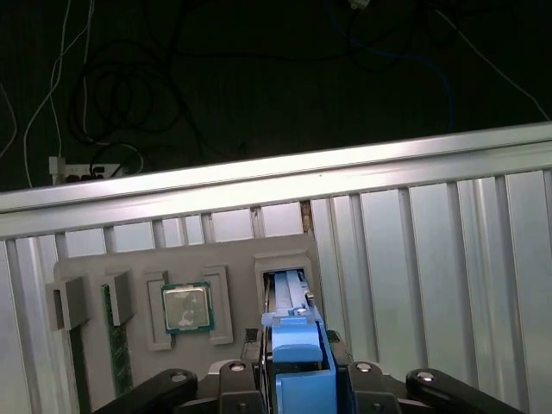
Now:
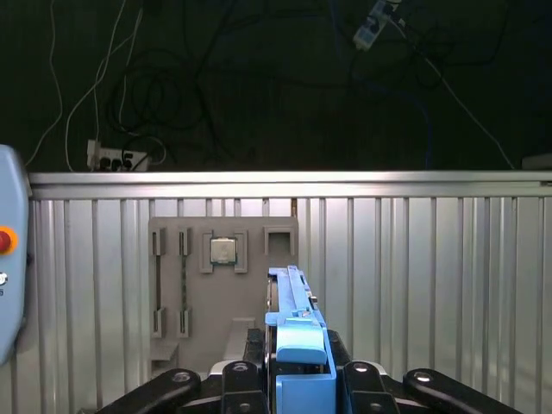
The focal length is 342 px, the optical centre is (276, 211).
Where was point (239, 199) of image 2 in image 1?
[209, 214]
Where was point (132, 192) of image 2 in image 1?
[26, 225]
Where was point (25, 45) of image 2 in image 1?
out of view
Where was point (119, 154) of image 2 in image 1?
[88, 170]
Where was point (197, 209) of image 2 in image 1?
[138, 238]
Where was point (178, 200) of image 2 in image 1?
[106, 228]
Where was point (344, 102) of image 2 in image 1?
[345, 74]
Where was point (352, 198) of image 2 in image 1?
[402, 188]
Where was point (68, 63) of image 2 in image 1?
[16, 70]
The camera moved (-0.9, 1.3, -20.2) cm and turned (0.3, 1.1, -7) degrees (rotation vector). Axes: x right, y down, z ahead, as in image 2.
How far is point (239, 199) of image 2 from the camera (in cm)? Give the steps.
In image 1: (209, 214)
Lens distortion: small
Without the rotation = (209, 214) rotated by (-0.3, -1.1, 7) degrees = (202, 207)
Disparity in x = 202 - 239 = -37 px
Pixels from centre = 202 - 276 = -74 px
Depth = (focal length * move right - pixels from centre * move ahead) / disparity = (342 * (-0.9) - (-74) * (-20.2)) / (-37) = (-307.8 - 1494.8) / (-37) = -1802.6 / (-37) = 48.7 cm
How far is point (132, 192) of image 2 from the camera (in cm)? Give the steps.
In image 1: (26, 225)
Lens distortion: small
Without the rotation = (26, 225) rotated by (-0.3, -1.1, 7) degrees = (16, 196)
Disparity in x = 16 - 132 = -116 px
Pixels from centre = 16 - 276 = -260 px
Depth = (focal length * move right - pixels from centre * move ahead) / disparity = (342 * (-0.9) - (-260) * (-20.2)) / (-116) = (-307.8 - 5252) / (-116) = -5559.8 / (-116) = 47.9 cm
